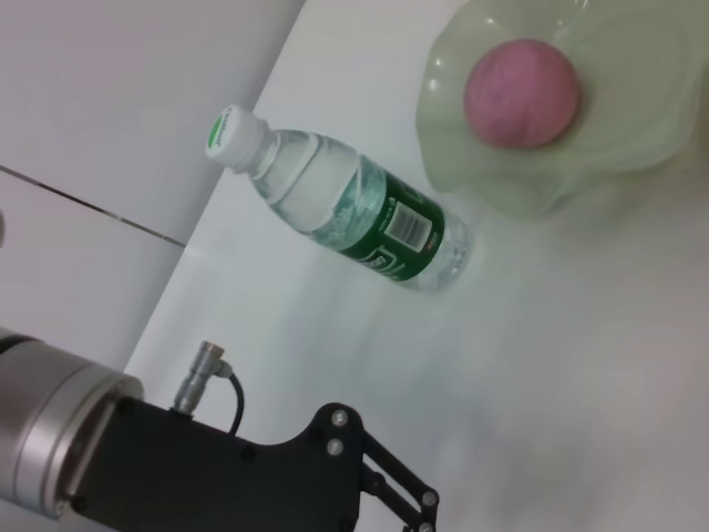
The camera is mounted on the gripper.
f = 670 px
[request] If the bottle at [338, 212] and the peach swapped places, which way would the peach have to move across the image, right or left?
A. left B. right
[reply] A. left
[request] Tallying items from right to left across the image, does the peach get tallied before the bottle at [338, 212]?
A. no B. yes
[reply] B. yes
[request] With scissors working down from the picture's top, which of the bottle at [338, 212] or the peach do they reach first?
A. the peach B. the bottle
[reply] A. the peach
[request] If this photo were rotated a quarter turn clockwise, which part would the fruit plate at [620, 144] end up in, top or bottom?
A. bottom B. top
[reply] A. bottom
